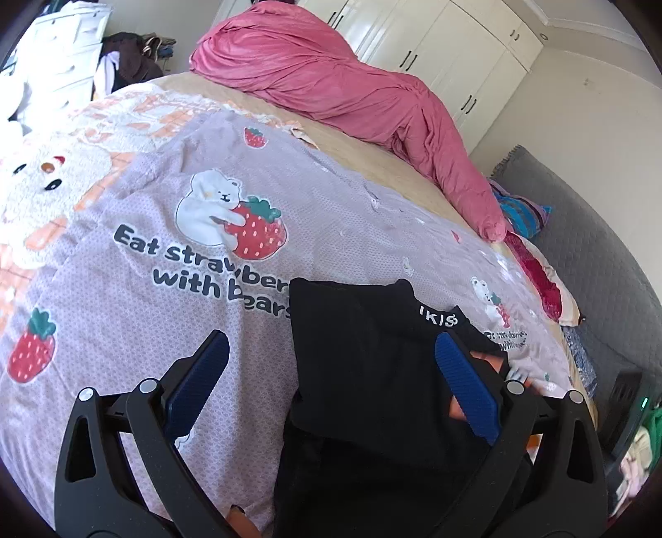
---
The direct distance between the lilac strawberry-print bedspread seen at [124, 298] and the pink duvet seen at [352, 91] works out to 980 mm.
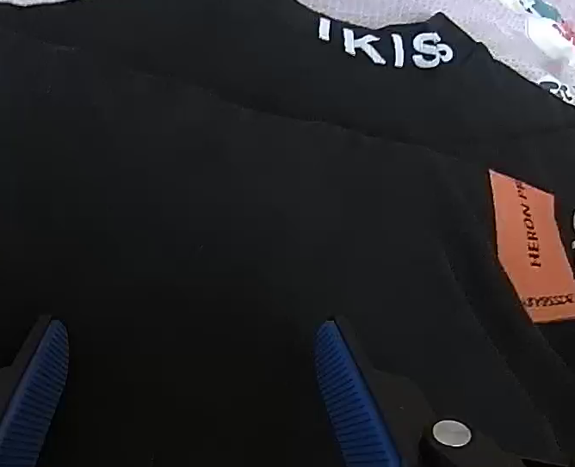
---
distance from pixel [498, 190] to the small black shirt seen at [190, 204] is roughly 138 mm
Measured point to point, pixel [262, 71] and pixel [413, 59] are 93 mm apart.
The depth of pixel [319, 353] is 119 mm.
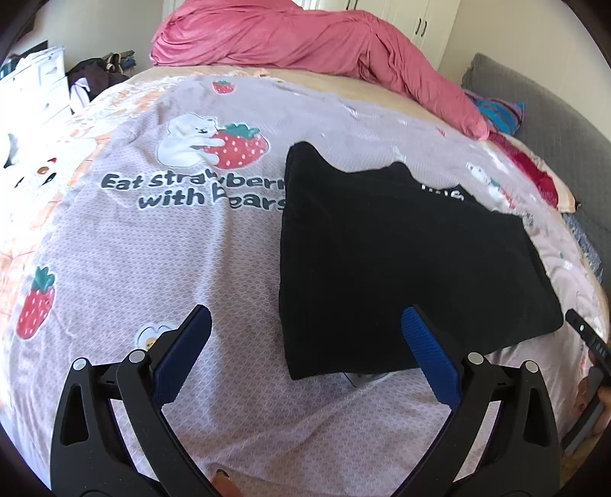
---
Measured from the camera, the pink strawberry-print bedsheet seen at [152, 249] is 161 mm away.
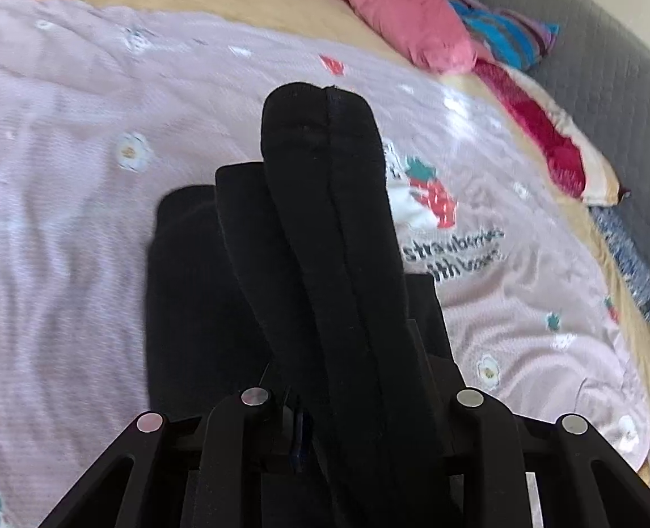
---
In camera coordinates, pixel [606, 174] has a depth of 787 mm.
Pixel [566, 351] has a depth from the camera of 359 mm.
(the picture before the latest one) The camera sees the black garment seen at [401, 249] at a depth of 200 mm.
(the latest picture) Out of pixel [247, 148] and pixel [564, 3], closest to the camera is pixel [247, 148].
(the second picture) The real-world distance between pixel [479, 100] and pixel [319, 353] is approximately 192 mm.
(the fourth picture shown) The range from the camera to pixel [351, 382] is 75 mm.
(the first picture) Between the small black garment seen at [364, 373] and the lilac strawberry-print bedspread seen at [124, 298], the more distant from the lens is the small black garment.
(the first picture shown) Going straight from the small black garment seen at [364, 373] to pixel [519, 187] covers 1999 mm.
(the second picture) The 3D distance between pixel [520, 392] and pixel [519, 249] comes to 66 mm.
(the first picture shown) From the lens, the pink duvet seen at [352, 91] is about 814 mm away.
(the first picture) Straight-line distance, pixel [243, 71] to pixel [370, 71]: 525 mm.
